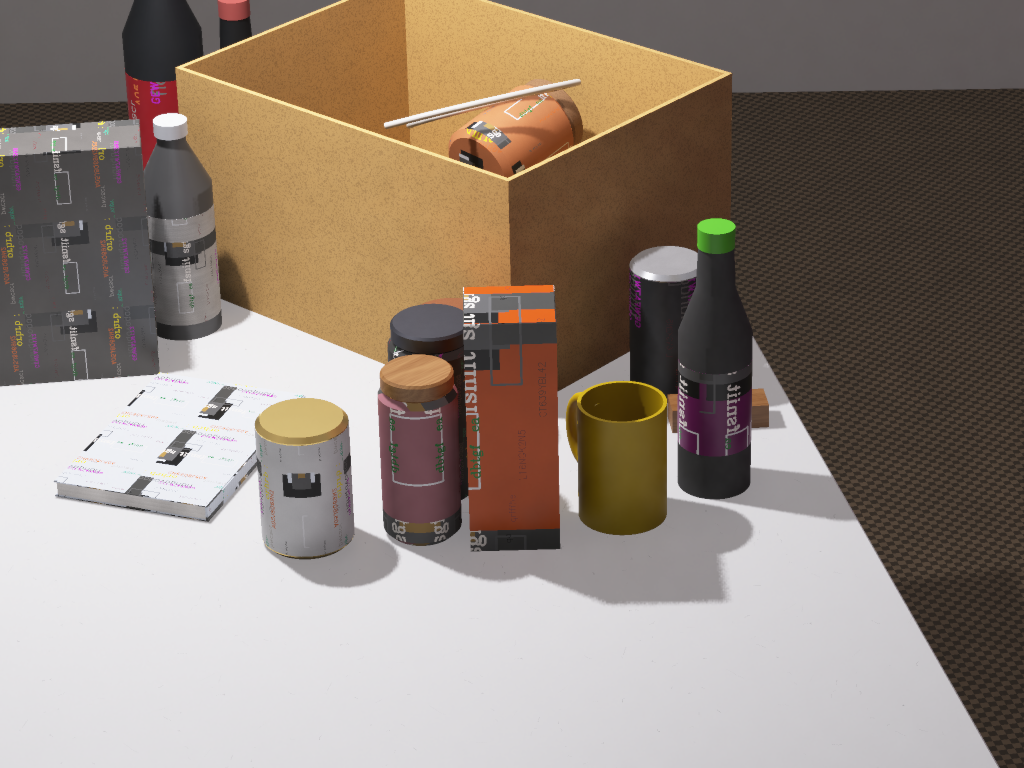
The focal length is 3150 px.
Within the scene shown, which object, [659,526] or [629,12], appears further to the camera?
[629,12]

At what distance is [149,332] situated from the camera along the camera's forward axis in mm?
2759

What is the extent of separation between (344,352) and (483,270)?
21.0 centimetres

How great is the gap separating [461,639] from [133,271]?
0.538m

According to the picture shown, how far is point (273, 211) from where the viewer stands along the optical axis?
9.229 feet

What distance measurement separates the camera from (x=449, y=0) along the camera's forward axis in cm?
299.2

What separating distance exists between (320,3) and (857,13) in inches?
36.76

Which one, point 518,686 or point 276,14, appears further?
point 276,14

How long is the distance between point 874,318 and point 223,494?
2.321m

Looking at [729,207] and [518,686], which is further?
[729,207]

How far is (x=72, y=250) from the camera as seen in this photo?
271.4cm

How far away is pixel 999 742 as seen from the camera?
147.51 inches

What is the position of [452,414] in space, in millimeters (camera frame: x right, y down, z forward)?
(-47, 24, 2463)

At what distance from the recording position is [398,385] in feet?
8.009

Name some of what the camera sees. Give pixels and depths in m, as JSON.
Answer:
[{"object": "can", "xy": [659, 313], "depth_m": 2.668}]

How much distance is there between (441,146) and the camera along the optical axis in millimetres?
3074

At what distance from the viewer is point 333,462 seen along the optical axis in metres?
2.458

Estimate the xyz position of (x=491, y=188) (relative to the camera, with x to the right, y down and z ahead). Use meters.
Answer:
(-0.017, -0.162, 2.611)
